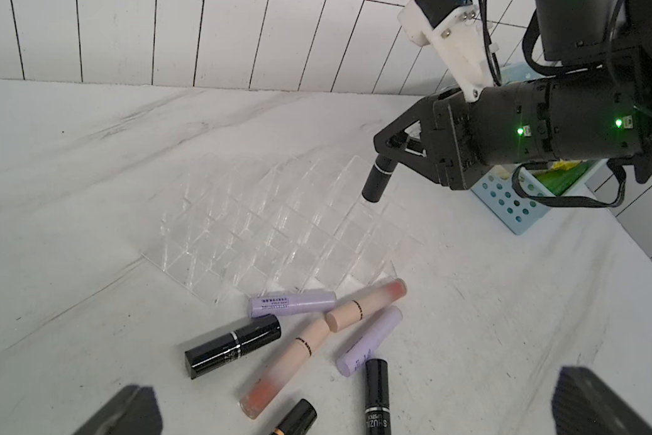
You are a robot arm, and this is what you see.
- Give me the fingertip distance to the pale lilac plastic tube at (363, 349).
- 0.301 m
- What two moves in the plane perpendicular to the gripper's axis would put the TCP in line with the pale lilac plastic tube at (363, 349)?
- right 0.028 m / down 0.222 m
